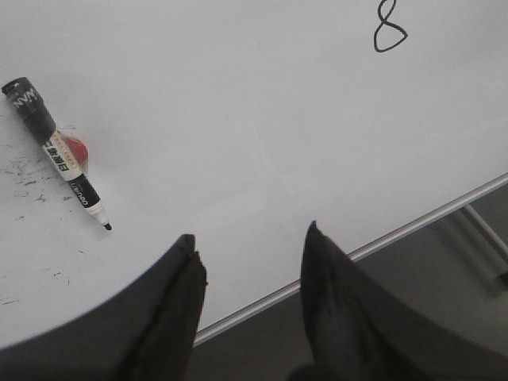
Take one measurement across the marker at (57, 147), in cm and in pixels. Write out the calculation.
Actual span ≈ 13.0 cm
Edge pixels: (12, 81), (108, 220)
Span in the image = sqrt((108 - 12)^2 + (220 - 81)^2) = 169 px
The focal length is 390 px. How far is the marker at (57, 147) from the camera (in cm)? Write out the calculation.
Depth = focal length * actual span / span in the image = 390 * 13.0 / 169 = 30.0 cm
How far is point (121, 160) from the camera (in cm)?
34.5
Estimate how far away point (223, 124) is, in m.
0.37
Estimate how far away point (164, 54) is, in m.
0.32
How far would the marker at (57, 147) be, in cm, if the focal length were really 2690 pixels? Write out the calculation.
Depth = focal length * actual span / span in the image = 2690 * 13.0 / 169 = 206.9 cm
